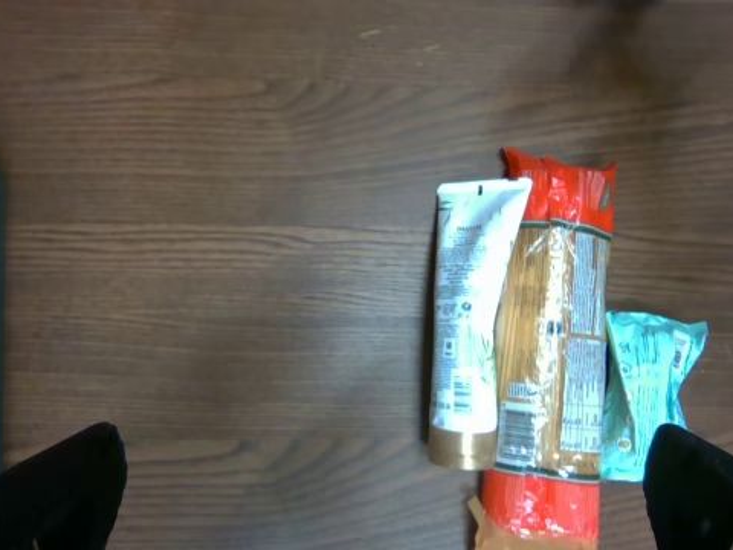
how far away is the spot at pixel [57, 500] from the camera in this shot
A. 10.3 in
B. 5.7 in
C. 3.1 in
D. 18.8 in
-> C.
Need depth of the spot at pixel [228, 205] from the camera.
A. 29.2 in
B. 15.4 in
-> B.
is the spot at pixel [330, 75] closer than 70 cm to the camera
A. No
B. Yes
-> B.
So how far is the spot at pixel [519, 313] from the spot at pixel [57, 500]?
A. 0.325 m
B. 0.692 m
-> A.
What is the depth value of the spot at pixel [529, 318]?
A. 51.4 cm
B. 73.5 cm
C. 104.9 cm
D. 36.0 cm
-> D.
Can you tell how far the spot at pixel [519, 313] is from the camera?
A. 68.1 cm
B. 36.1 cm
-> B.
